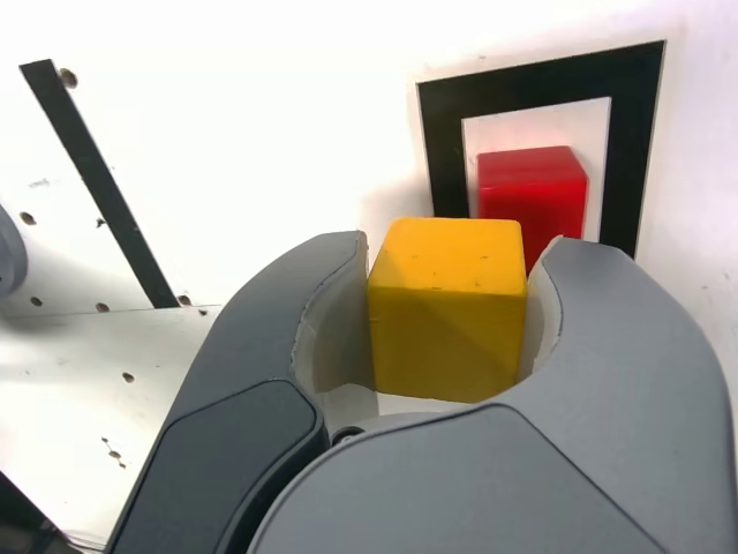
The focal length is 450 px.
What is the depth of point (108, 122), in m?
0.229
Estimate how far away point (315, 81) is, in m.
0.202
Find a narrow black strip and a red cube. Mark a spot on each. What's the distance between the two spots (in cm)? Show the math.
Narrow black strip: pixel (42, 77), depth: about 22.1 cm
Red cube: pixel (534, 187), depth: about 17.2 cm
Difference in the image plane: about 23.4 cm
Depth difference = 22.1 - 17.2 = 4.9 cm
Total distance = sqrt(difference in the image plane^2 + depth difference^2) = sqrt(23.4^2 + 4.9^2) = 23.9 cm
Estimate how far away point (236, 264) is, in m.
0.266
